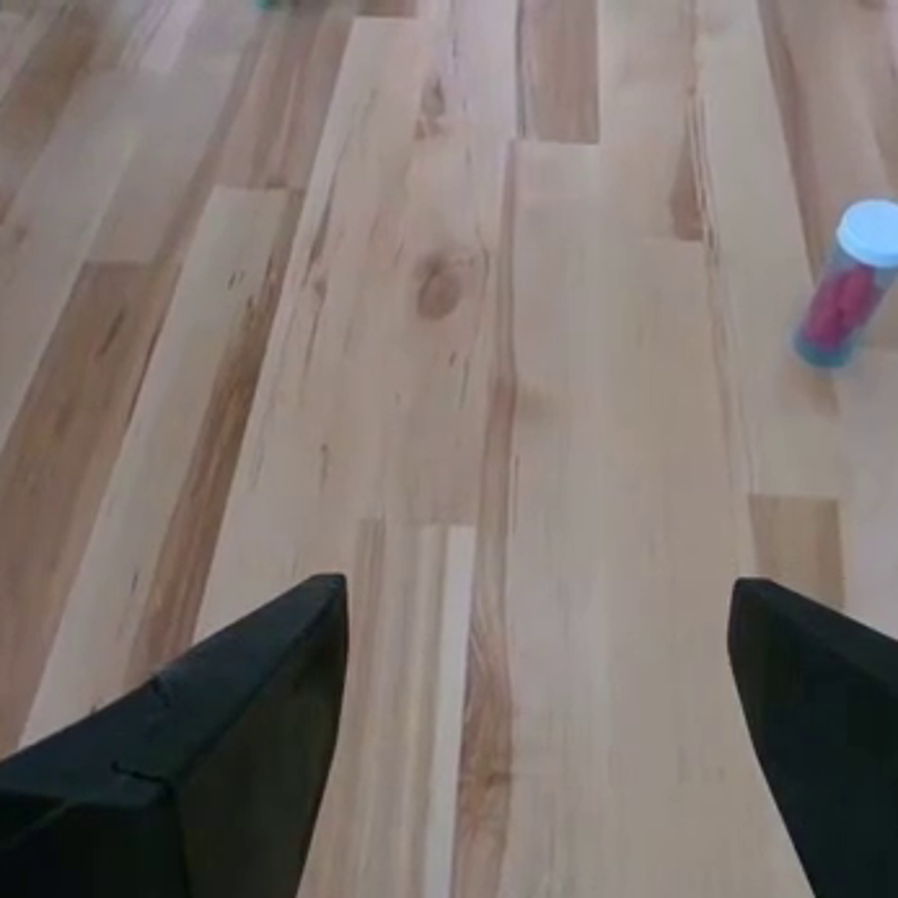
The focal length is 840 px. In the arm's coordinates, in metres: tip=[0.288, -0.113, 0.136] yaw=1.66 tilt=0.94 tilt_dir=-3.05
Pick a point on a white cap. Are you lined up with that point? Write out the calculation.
White cap: pixel (878, 234)
Where the gripper would land if it went straight down: (518, 841)
Offset right in the image ≈ 0.122 m
Offset up in the image ≈ 0.176 m
Image right, in the arm's axes = (cos(yaw), sin(yaw)) = (cos(1.66), sin(1.66)) = (-0.089, 0.996)
Image up, in the arm's axes = (-sin(yaw), cos(yaw)) = (-0.996, -0.089)
Move = offset right × image right + offset up × image up = 0.122 × (-0.089, 0.996) + 0.176 × (-0.996, -0.089) = (-0.186, 0.106) m
Target = tip + move = (0.288, -0.113) + (-0.186, 0.106) = (0.102, -0.007) m
Length of the move = √((-0.186)² + 0.106²) = 0.214 m
Lined up (within 0.02 m)? 0.214 ≥ 0.02, so no
